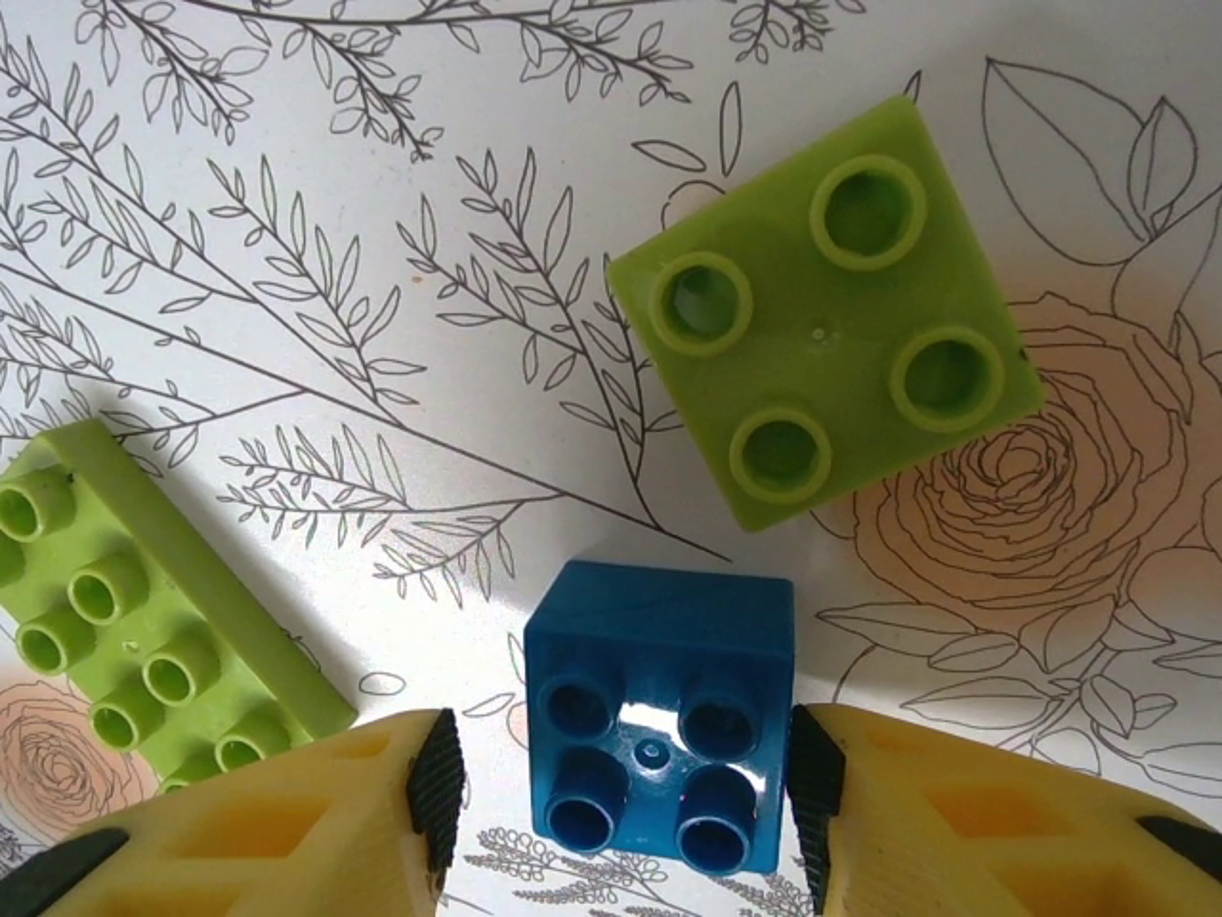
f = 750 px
Along the image's vertical axis, the small blue brick at (659, 669) is displaced from the green brick at (821, 316) in this direction: down.
For horizontal centring in the image, the green brick at (821, 316) has to move to the left.
